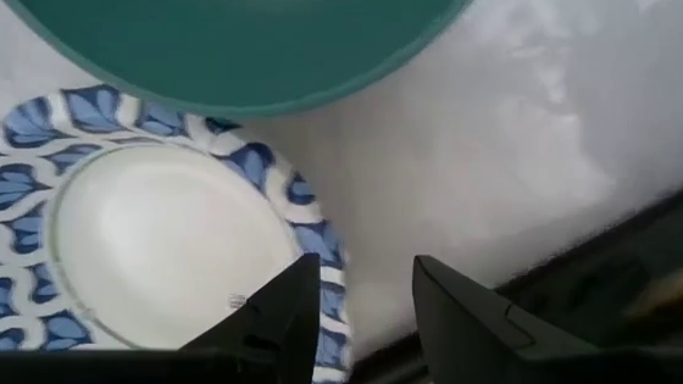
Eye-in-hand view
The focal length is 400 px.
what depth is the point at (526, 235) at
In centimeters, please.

19.1

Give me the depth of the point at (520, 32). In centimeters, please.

16.3

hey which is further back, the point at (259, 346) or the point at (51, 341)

point at (51, 341)

